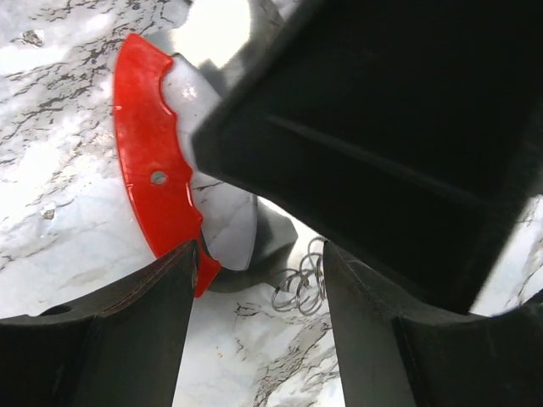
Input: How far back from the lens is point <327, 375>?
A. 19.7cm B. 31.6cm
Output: A. 19.7cm
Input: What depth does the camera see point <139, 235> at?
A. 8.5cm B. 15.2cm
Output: B. 15.2cm
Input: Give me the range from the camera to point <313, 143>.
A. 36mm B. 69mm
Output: B. 69mm
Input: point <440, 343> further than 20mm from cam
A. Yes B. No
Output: A. Yes
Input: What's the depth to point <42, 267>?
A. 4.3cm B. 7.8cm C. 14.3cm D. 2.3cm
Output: C. 14.3cm
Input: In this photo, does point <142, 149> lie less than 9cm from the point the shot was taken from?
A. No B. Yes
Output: A. No
